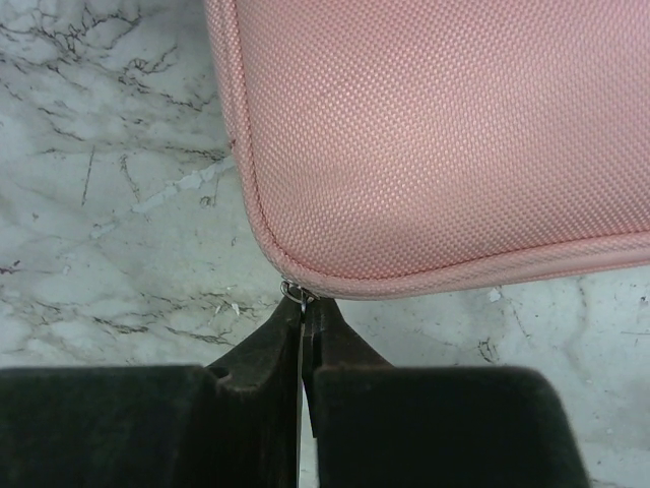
How far into the scene is point 613,101, counting from the camera?
=> 4.4 in
Which object lies further away from the lens, point 183,224 or point 606,224?
=> point 183,224
What's the z-distance of point 175,207 from the camera?
=> 8.2 in
Along the viewing direction, how far away is point 296,339?
=> 3.9 in
Give me the depth of point 201,167.
=> 8.1 in
How much distance separates the camera from point 44,168?
=> 8.3 in
Point 613,101 from point 175,207, distance?
=> 7.4 in
how far is point 296,339 from point 606,224 in real life
=> 3.6 in
